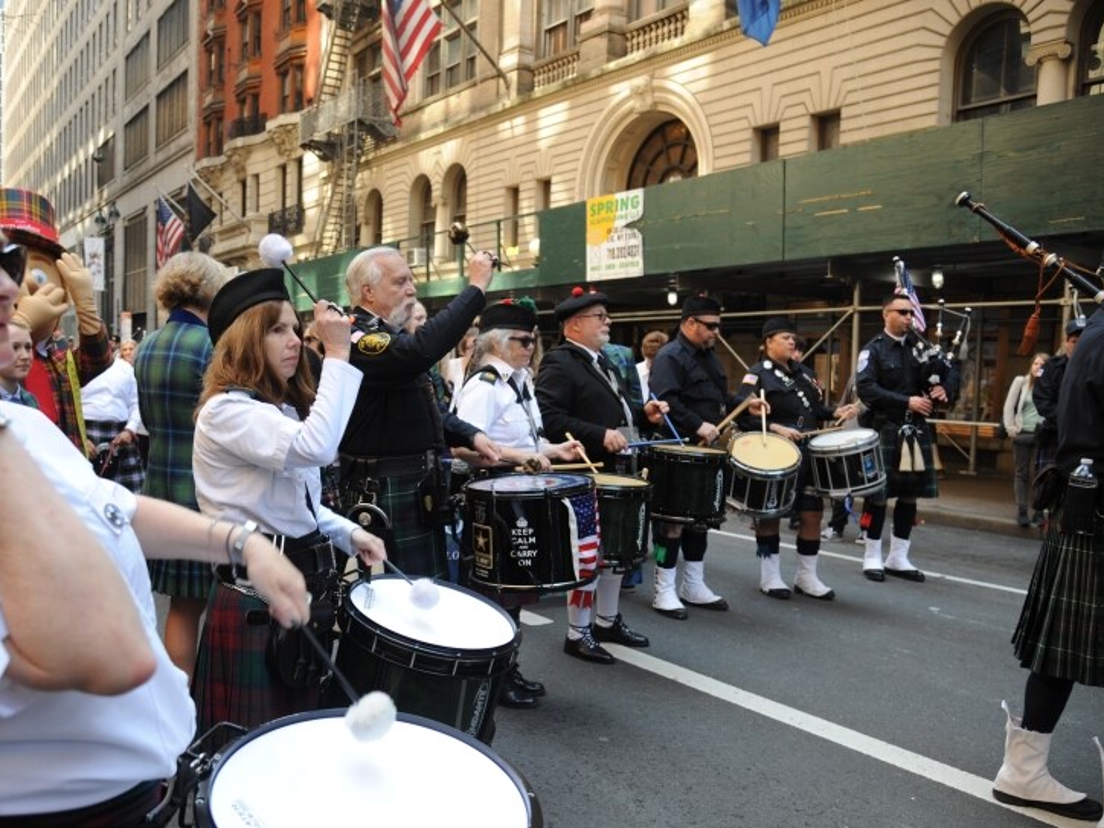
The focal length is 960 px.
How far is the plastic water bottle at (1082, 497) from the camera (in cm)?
343.9
